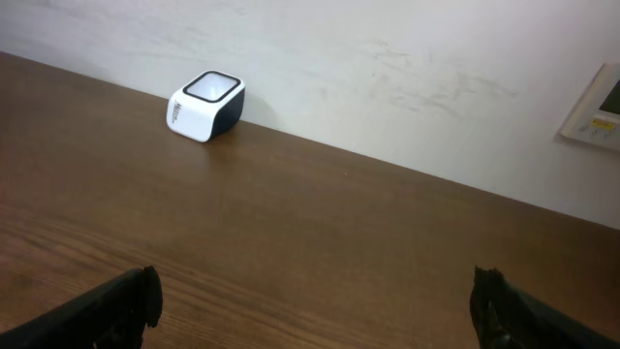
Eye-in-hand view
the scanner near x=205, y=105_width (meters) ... 0.12
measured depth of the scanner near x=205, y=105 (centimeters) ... 51
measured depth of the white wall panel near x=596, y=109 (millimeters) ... 506
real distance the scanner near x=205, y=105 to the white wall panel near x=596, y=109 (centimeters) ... 63
